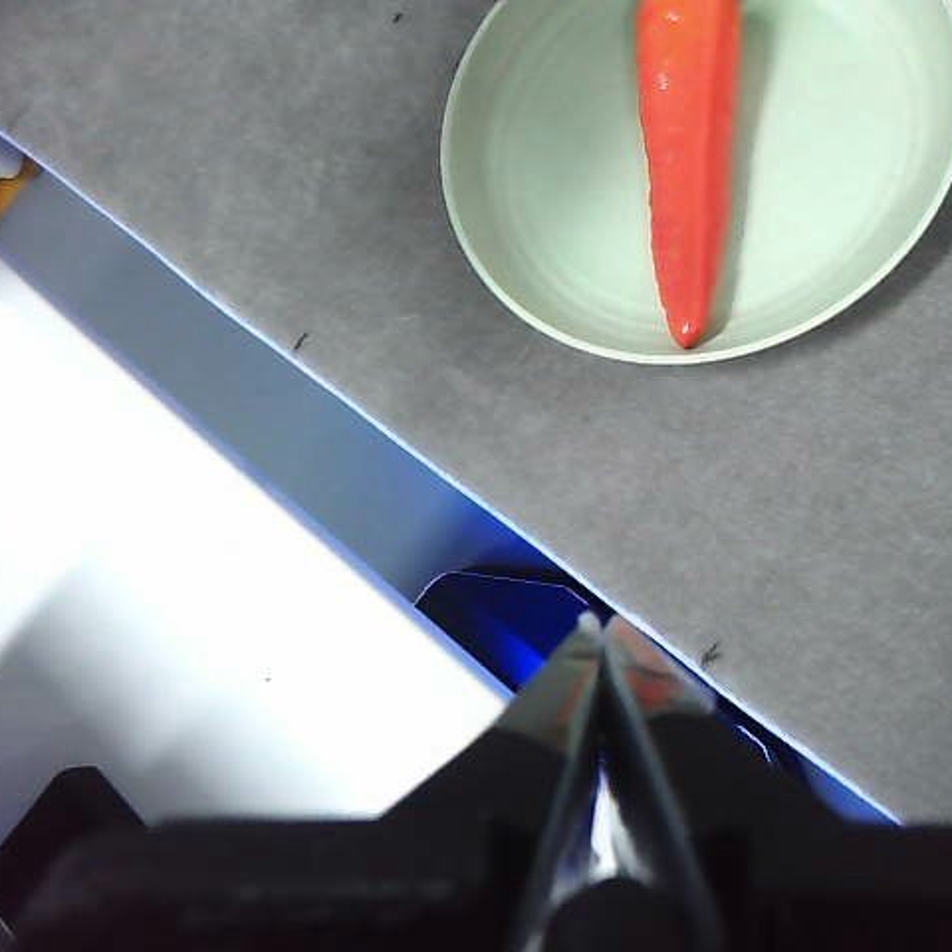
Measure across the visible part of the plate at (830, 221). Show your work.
True span ≈ 19.2 cm
Edge pixels: (441, 182), (951, 182)
Span in the image = 951 - 441 = 510 px
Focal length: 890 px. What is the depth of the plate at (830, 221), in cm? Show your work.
Depth = focal length * true span / span in the image = 890 * 19.2 / 510 = 33.5 cm
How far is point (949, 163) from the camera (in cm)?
30.8
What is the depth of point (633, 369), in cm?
34.7
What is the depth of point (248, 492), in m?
0.377
